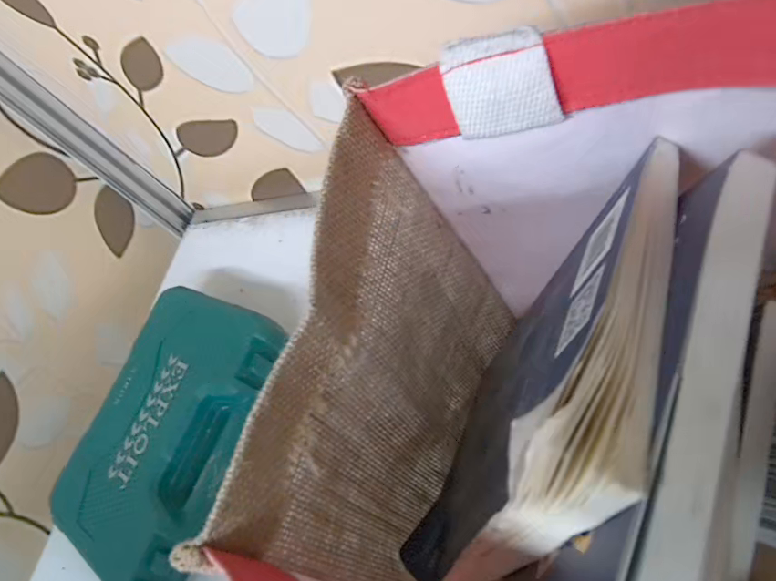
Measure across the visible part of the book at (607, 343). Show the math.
Actual size ≈ 14.1 cm
Endpoints: (494, 580), (676, 201)
Size in pixels = √((676 - 494)² + (580 - 201)²) = 420 px
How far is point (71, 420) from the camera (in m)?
0.79
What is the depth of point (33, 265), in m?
0.76
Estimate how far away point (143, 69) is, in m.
0.63
